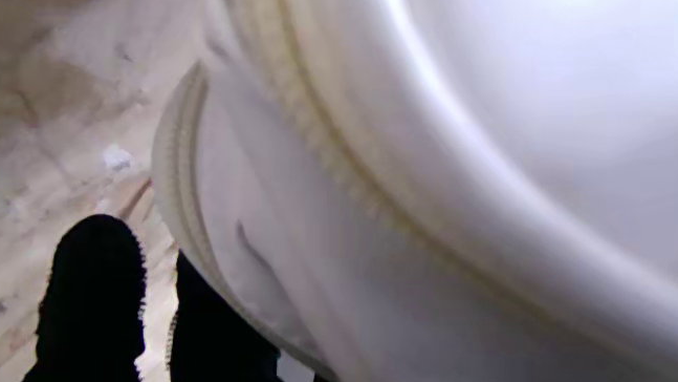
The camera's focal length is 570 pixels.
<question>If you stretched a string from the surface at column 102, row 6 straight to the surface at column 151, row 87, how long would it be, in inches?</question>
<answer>1.3 inches</answer>
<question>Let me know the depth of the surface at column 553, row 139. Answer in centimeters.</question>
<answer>6.1 centimeters</answer>
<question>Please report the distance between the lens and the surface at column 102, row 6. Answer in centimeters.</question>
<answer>10.4 centimeters</answer>
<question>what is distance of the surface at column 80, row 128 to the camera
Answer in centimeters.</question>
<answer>12.1 centimeters</answer>
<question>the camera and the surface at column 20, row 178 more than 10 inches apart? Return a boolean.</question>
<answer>false</answer>
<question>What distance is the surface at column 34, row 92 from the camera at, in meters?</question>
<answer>0.103 meters</answer>
